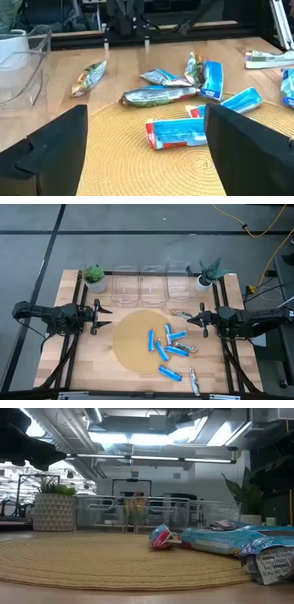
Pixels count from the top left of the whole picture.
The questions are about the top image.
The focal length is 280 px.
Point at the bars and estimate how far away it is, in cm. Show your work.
Location: (180, 97)
Edges: (120, 99), (198, 92)
Span in pixels = √((198 − 120)² + (99 − 92)²) = 78 px
Physical span ≈ 12.6 cm
Depth = focal length × physical span / span in pixels = 280 × 12.6 / 78 = 45.2 cm
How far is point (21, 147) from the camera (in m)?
0.07
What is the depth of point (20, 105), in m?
0.48
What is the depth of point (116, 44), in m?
0.75
